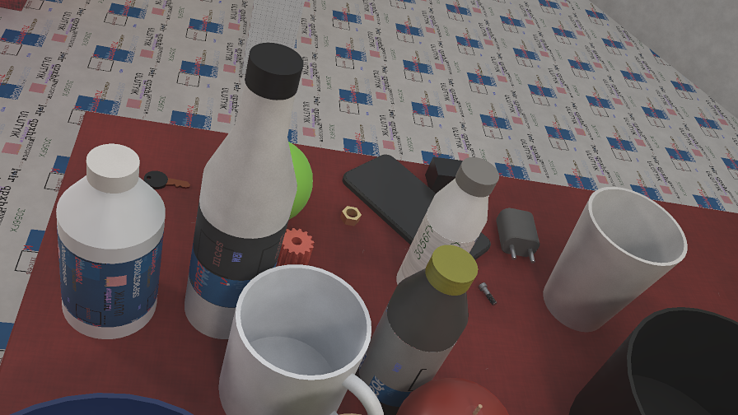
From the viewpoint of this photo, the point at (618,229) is 61.3 centimeters away.
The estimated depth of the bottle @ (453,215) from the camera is 51.8 centimeters.
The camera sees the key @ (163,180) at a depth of 60.1 centimeters.
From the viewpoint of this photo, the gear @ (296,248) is 56.1 centimeters away.
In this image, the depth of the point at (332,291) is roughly 47.4 centimeters.
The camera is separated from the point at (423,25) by 255.3 centimeters.
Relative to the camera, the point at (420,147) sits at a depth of 202.4 centimeters.
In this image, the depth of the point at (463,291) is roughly 42.2 centimeters.
